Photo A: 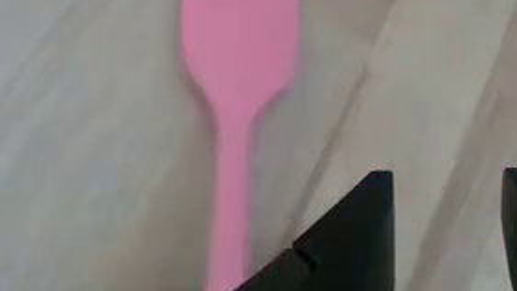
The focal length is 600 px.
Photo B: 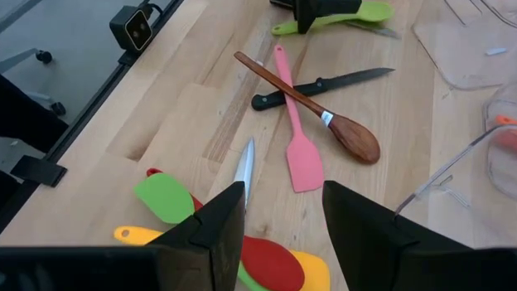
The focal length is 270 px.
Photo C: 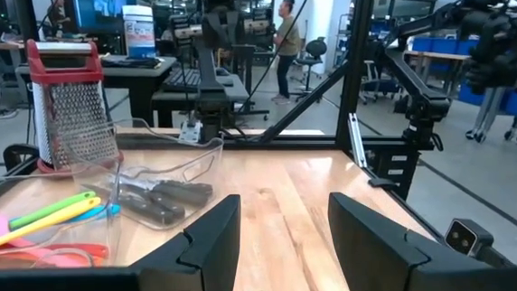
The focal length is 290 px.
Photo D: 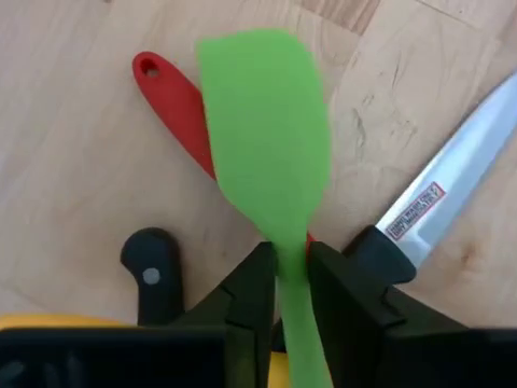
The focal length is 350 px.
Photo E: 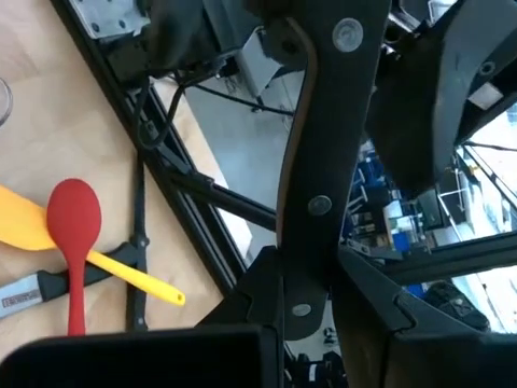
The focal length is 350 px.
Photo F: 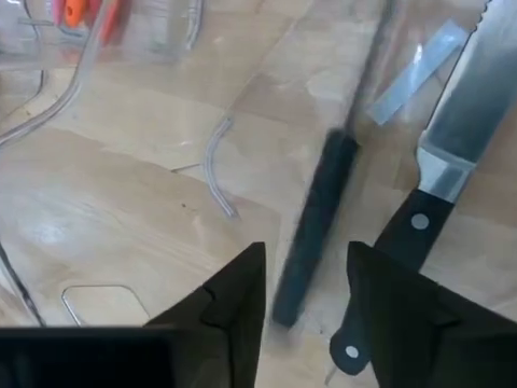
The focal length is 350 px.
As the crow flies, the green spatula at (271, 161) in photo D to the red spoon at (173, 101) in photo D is 0.048 m.
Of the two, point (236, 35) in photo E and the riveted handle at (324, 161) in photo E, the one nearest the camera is the riveted handle at (324, 161) in photo E.
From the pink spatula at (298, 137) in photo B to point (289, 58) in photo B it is 0.141 m.
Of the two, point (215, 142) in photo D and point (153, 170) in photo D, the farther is point (153, 170) in photo D.
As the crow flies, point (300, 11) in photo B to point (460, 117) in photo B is 0.264 m.
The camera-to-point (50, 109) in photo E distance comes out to 0.327 m.
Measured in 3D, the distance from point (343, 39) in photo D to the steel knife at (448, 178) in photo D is 0.065 m.
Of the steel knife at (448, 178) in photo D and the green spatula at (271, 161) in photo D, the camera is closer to the green spatula.
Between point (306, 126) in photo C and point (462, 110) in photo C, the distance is 3.606 m.
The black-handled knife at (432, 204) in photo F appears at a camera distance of 0.125 m.
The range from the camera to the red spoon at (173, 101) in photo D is 0.128 m.
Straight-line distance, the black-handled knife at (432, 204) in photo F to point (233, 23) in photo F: 0.129 m.
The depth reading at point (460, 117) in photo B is 0.354 m.
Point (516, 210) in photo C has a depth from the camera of 2.141 m.
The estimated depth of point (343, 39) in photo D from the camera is 0.133 m.
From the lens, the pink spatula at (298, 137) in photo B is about 0.327 m away.
